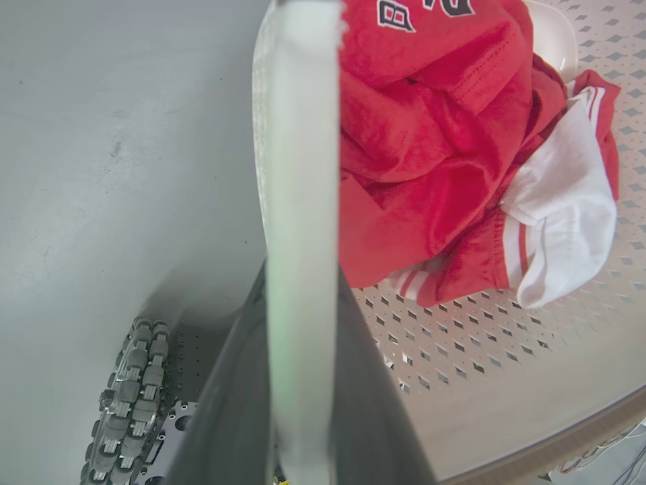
How far away from the viewer does point (540,164) sit (m)? Round it. Use a full sentence.
The scene depth at point (540,164) is 0.21 meters.
Could you estimate how far point (21,274) is from the camera (m)? Round it. Use a full sentence.
The range from the camera to point (21,274) is 0.42 meters.
Depth-wise, point (115,243) or point (399,134): which comes first? Use a full sentence.
Comparing point (115,243) and point (399,134), the smaller distance from the camera belongs to point (399,134).
How far is point (8,230) located from point (540,164) (m)? Round it. Use a full sentence.
The distance from point (8,230) to point (540,164) is 0.58 meters.
